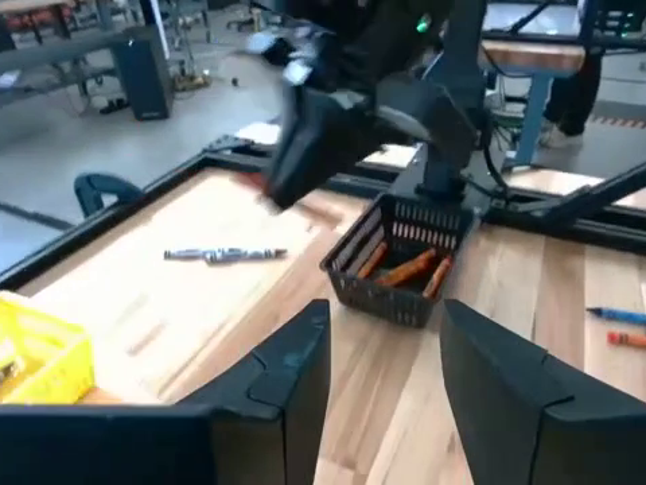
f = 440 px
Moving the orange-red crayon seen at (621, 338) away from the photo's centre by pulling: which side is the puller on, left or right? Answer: Right
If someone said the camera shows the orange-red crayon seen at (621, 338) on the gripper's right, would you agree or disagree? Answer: Agree
